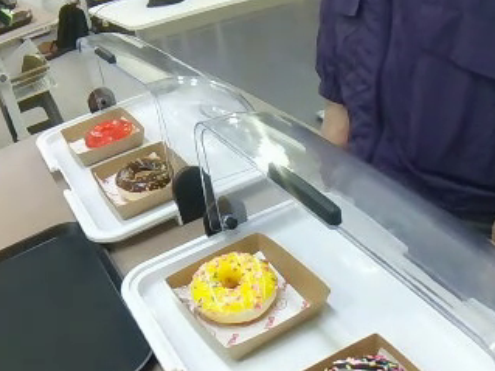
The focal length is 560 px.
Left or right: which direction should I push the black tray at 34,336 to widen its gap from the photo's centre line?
left

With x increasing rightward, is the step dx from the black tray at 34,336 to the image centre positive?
yes

